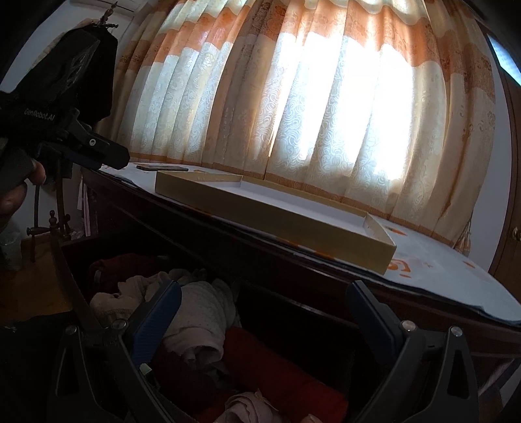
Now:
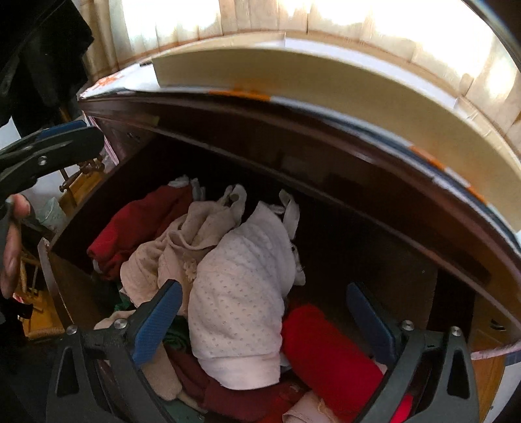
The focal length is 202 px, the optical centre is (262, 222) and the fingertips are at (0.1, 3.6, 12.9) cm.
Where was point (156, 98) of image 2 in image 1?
[151, 197]
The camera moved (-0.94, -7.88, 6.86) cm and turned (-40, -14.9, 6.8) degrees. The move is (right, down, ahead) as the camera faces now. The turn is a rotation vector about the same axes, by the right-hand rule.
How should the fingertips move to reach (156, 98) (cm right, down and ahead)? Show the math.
Same point in image 1: (151, 197)
Lens distortion: too large to triangulate
Depth by eye ~ 14.2 cm
Right of the camera ~ -9.9 cm
Down from the camera ~ -11.6 cm
From the fingertips = (right, down, depth) - fingertips = (-9.9, -11.6, 14.2) - (0.1, 3.6, 12.9) = (-10.0, -15.2, 1.3) cm
Between the fingers? no
